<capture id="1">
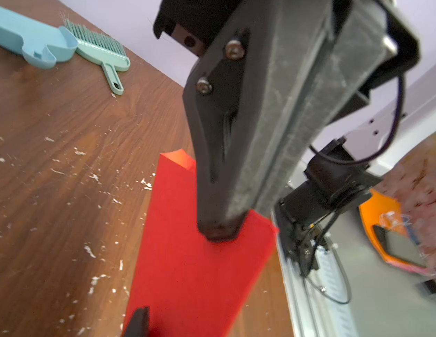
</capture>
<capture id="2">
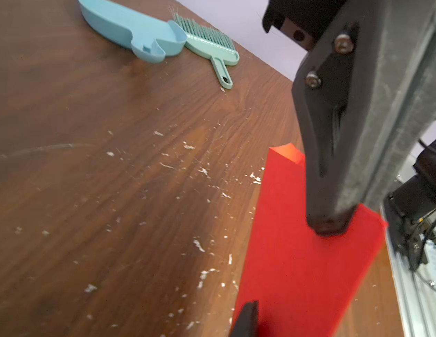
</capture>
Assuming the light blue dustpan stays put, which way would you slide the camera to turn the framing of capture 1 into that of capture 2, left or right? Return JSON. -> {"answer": "left"}
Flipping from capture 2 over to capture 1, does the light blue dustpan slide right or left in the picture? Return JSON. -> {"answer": "left"}
